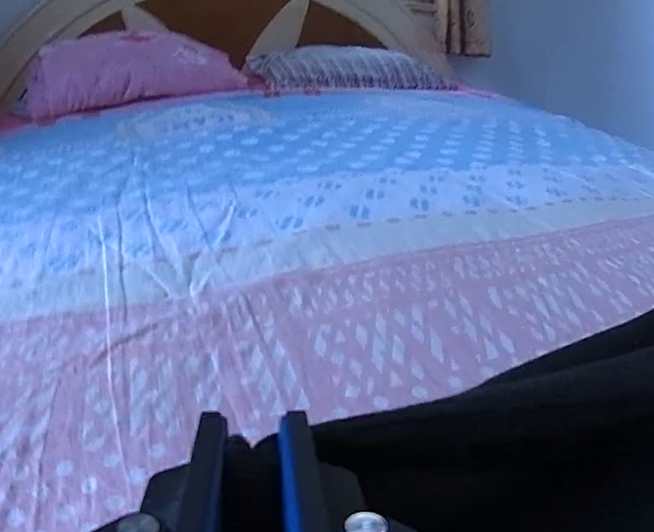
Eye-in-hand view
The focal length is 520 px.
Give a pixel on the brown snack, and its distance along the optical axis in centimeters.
I can't spot any brown snack.
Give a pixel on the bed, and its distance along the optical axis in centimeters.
(x=183, y=244), 44 cm
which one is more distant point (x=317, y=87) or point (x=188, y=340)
point (x=317, y=87)
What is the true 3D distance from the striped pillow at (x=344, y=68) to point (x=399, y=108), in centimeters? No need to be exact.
approx. 47 cm
